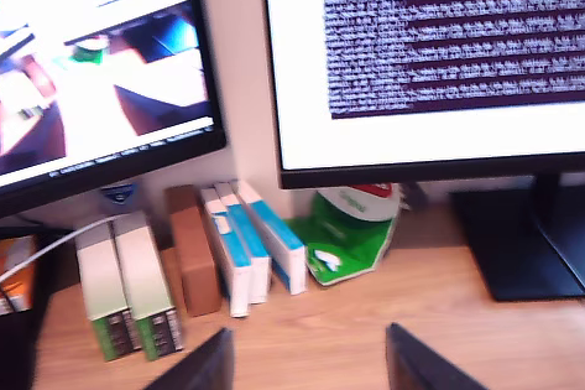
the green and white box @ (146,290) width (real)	35 millimetres
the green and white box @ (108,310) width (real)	31 millimetres
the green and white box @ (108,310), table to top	51 millimetres
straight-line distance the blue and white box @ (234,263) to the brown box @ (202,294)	42 millimetres
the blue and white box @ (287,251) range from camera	508 millimetres
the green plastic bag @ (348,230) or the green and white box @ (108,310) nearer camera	the green and white box
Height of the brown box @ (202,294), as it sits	54 millimetres
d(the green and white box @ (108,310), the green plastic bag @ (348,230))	250 millimetres
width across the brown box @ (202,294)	30 millimetres
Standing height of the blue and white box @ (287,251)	53 millimetres
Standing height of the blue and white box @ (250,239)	52 millimetres
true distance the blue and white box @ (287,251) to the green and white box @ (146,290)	128 millimetres
